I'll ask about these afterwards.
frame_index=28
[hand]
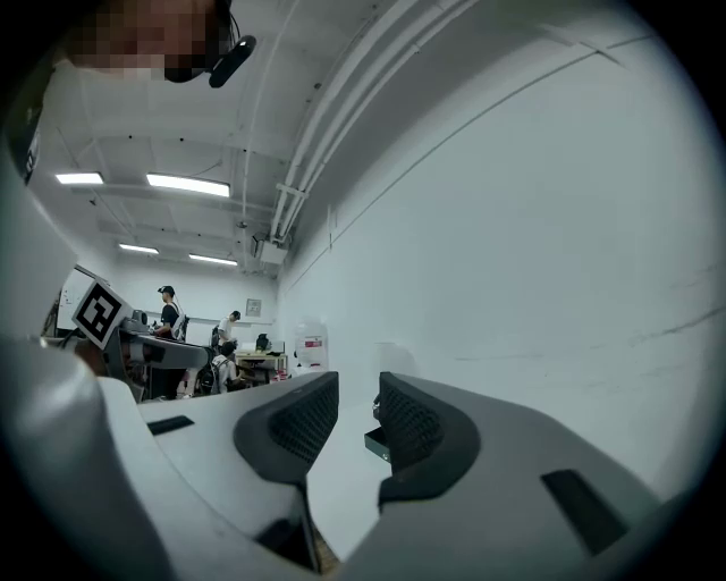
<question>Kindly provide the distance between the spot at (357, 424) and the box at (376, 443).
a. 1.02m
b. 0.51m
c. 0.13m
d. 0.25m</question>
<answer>d</answer>
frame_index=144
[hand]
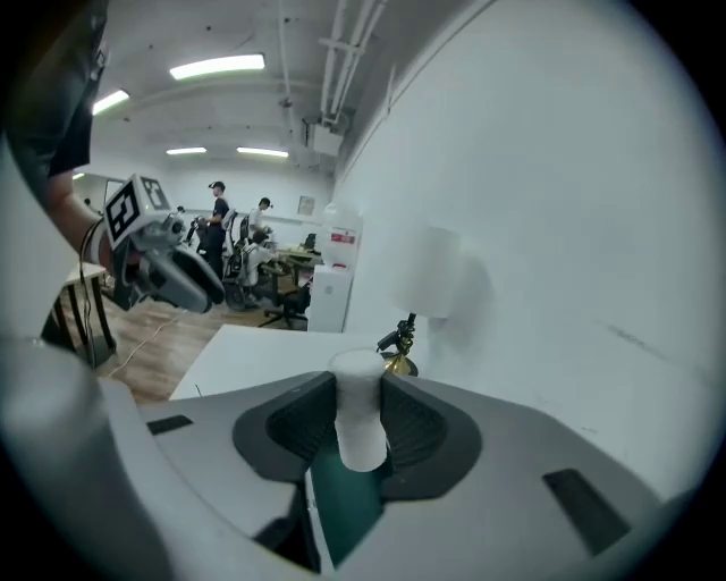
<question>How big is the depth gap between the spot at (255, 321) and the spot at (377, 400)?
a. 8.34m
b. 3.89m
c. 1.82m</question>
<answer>c</answer>
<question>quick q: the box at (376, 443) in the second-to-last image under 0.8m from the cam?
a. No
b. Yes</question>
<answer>b</answer>
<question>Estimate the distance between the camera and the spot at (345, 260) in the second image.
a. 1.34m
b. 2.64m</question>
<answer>a</answer>
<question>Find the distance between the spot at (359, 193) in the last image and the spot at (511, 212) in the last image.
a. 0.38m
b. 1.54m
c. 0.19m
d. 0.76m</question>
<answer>b</answer>
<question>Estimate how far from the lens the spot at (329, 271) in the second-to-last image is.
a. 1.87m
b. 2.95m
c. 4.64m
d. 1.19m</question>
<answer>a</answer>
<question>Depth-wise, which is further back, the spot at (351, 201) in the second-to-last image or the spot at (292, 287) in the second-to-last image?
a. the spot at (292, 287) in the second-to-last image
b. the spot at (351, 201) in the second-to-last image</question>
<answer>a</answer>
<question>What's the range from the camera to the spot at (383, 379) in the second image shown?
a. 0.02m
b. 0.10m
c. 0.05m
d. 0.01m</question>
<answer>b</answer>
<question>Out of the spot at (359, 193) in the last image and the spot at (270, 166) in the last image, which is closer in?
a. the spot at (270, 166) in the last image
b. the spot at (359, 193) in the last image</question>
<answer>b</answer>
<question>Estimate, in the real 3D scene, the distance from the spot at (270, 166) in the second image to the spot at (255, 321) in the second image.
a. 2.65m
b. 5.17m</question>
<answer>b</answer>
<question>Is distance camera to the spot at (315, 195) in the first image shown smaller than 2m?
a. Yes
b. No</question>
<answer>b</answer>
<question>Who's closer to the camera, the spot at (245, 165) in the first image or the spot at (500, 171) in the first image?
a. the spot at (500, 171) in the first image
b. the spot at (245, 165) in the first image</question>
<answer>a</answer>
